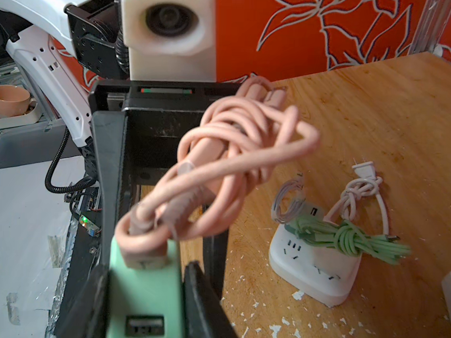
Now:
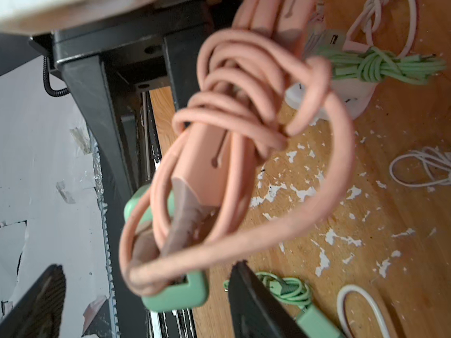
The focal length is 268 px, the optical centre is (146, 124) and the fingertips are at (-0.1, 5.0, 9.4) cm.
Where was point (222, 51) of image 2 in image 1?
[223, 102]
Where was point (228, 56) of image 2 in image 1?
[228, 104]
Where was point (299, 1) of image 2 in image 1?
[275, 94]
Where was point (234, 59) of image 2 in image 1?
[232, 108]
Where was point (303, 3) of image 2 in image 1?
[278, 95]
